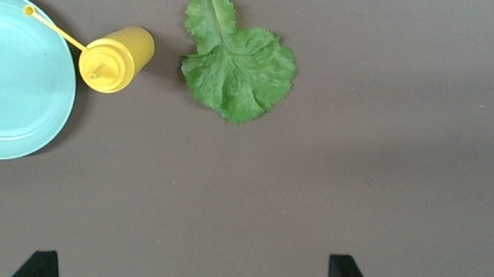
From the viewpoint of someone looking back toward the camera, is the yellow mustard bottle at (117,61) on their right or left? Right.
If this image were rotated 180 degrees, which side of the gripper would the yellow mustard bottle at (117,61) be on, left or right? Right.
